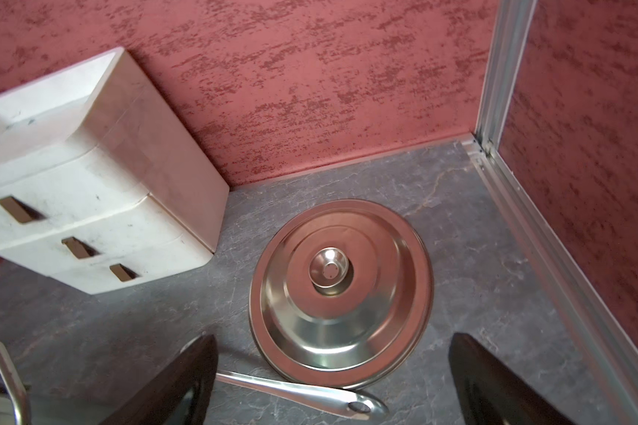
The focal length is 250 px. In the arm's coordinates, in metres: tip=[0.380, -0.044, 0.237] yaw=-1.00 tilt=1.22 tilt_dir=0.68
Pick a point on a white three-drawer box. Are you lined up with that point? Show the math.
White three-drawer box: pixel (103, 191)
Where the gripper would land if lowered straight down: (390, 413)
Offset right in the image ≈ -0.306 m
Offset up in the image ≈ 0.194 m
Image right, in the arm's axes = (cos(yaw), sin(yaw)) = (cos(-1.00), sin(-1.00)) = (0.540, -0.841)
Image up, in the arm's axes = (-sin(yaw), cos(yaw)) = (0.841, 0.540)
Move = offset right · image right + offset up · image up = -0.306 · (0.540, -0.841) + 0.194 · (0.841, 0.540) = (-0.002, 0.362) m
Target = tip + move = (0.380, -0.044) + (-0.002, 0.362) = (0.378, 0.318) m
Length of the move = √((-0.002)² + 0.362²) = 0.362 m
Lined up (within 0.02 m)? 0.362 ≥ 0.02, so no
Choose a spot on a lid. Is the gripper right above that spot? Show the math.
Lid: pixel (342, 290)
Where the gripper would land if lowered straight down: (390, 413)
Offset right in the image ≈ -0.043 m
Offset up in the image ≈ 0.120 m
Image right, in the arm's axes = (cos(yaw), sin(yaw)) = (cos(-1.00), sin(-1.00)) = (0.540, -0.841)
Image up, in the arm's axes = (-sin(yaw), cos(yaw)) = (0.841, 0.540)
Move = offset right · image right + offset up · image up = -0.043 · (0.540, -0.841) + 0.120 · (0.841, 0.540) = (0.078, 0.101) m
Target = tip + move = (0.380, -0.044) + (0.078, 0.101) = (0.458, 0.057) m
Length of the move = √(0.078² + 0.101²) = 0.128 m
Lined up (within 0.02 m)? 0.128 ≥ 0.02, so no
